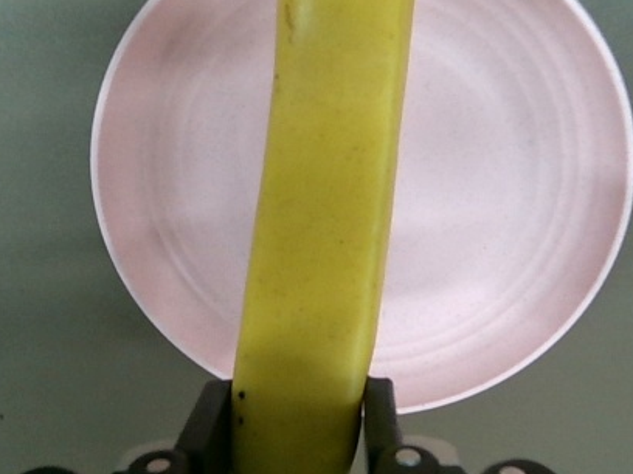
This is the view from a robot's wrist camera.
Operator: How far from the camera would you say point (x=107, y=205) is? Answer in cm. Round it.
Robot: 23 centimetres
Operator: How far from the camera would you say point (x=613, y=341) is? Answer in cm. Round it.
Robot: 26 centimetres
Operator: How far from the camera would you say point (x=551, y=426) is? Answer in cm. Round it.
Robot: 29 centimetres
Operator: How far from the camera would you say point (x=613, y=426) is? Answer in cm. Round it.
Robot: 28 centimetres
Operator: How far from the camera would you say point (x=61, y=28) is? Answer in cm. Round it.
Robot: 23 centimetres
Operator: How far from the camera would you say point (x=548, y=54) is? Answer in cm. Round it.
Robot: 21 centimetres
